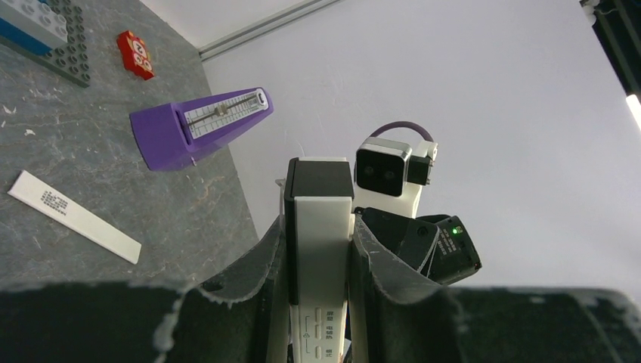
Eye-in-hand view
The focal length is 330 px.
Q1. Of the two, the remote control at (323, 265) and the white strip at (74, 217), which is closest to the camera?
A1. the remote control

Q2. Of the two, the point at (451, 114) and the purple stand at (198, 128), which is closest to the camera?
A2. the purple stand at (198, 128)

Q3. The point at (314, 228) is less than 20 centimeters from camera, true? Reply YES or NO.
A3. YES

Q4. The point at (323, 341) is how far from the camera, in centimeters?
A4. ~14 centimeters

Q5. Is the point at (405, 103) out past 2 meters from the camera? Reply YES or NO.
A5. NO

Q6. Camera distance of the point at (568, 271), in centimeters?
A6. ~75 centimeters

